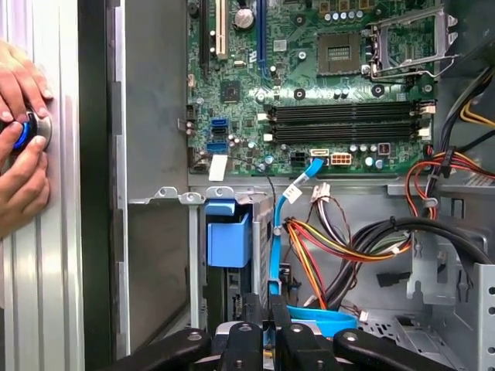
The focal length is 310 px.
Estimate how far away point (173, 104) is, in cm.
30.5
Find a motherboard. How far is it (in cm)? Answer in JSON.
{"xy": [296, 81], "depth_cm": 30.8}
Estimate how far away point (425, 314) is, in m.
0.301
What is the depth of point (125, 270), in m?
0.184
